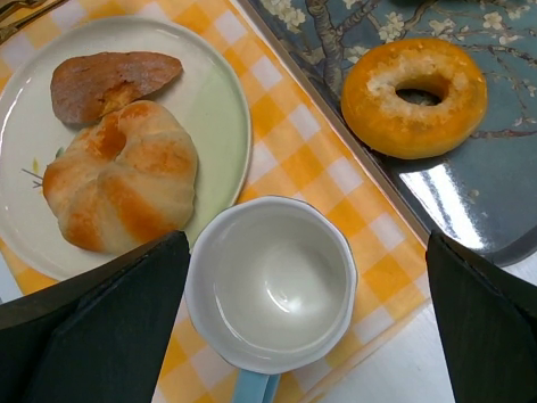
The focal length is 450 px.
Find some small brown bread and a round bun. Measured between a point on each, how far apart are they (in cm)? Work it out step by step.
Small brown bread: pixel (91, 87), depth ≈ 31.7 cm
Round bun: pixel (118, 189), depth ≈ 27.7 cm
Gap across the image ≈ 8.3 cm
Depth gap = 31.7 − 27.7 = 4.0 cm
Straight-line distance = √(gap across the image² + depth gap²) = √(8.3² + 4.0²) = 9.2 cm
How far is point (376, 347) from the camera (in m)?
0.302
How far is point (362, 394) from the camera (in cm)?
30.1
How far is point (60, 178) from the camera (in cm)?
30.1
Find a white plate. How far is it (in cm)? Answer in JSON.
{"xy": [23, 138], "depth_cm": 34.6}
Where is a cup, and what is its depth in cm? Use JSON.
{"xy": [271, 280], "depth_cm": 27.0}
